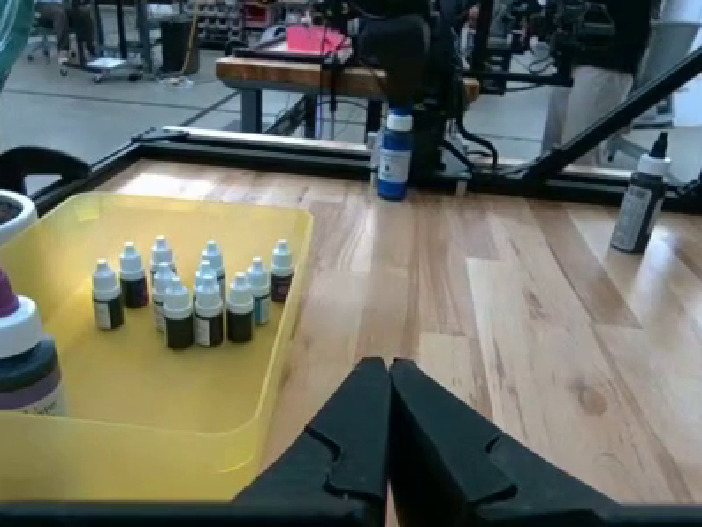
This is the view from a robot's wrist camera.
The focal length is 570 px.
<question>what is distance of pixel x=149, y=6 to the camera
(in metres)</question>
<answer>I'd estimate 4.224 metres.</answer>
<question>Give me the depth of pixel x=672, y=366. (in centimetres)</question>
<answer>Depth: 40.2 centimetres.</answer>
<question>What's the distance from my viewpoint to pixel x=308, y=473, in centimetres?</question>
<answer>I'd estimate 6.2 centimetres.</answer>
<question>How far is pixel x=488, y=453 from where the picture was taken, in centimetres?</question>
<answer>6.8 centimetres.</answer>
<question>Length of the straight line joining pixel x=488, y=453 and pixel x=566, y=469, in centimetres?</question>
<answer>26.9 centimetres</answer>
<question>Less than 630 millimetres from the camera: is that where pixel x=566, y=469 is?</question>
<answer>Yes.</answer>
